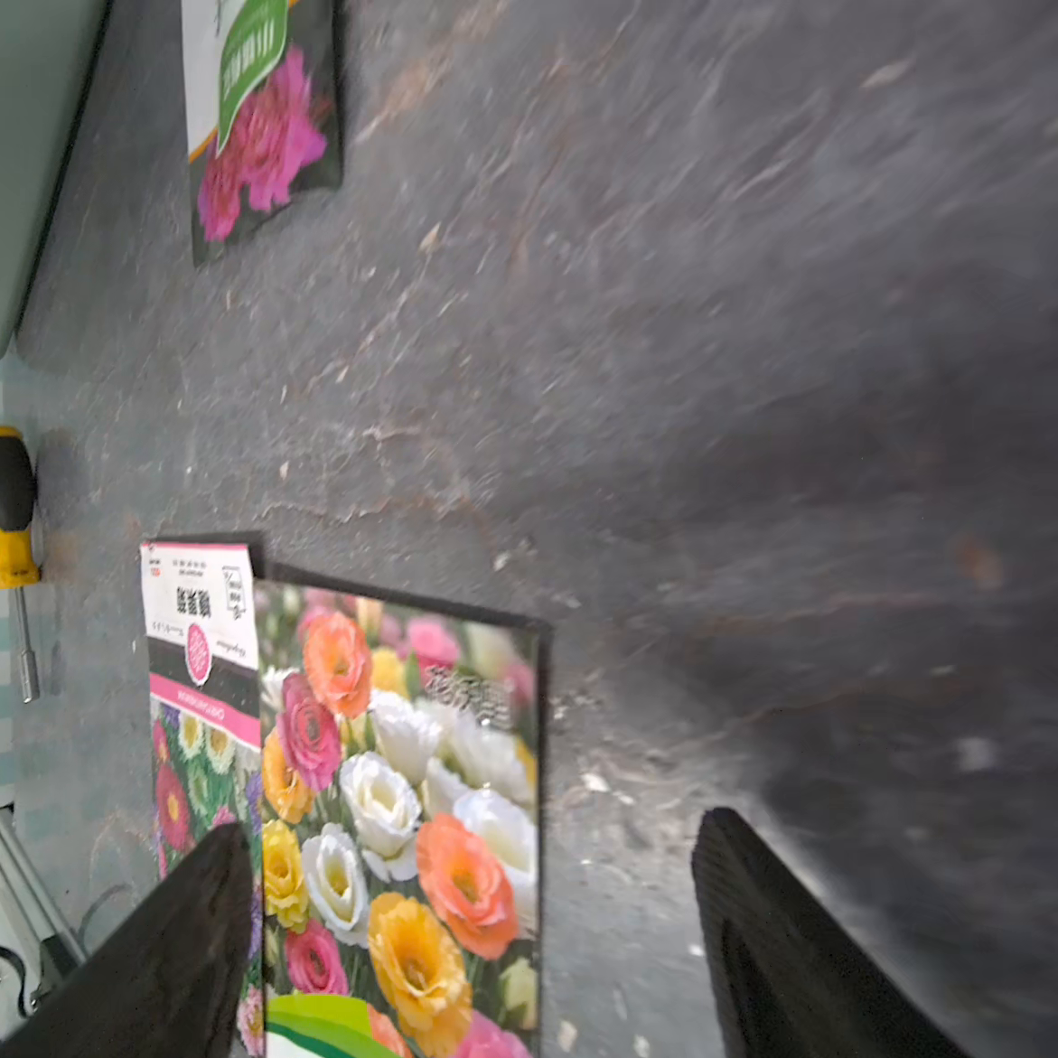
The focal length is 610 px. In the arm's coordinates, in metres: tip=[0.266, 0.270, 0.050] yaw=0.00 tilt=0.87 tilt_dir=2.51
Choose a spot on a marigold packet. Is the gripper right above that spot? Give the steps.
Marigold packet: pixel (257, 47)
Spot straight below the gripper: (607, 793)
Error right in the image: about -0.121 m
Error up in the image: about 0.196 m
Image right, in the arm's axes = (cos(yaw), sin(yaw)) = (cos(0.00), sin(0.00)) = (1.000, 0.000)
Image up, in the arm's axes = (-sin(yaw), cos(yaw)) = (0.000, 1.000)
Move = error right * image right + error up * image up = -0.121 * (1.000, 0.000) + 0.196 * (0.000, 1.000) = (-0.121, 0.196) m
Goal = tip + move = (0.266, 0.270) + (-0.121, 0.196) = (0.145, 0.466) m
Length of the move = sqrt((-0.121)^2 + 0.196^2) = 0.230 m
Lined up (within 0.02 m)? 0.230 >= 0.02, so no
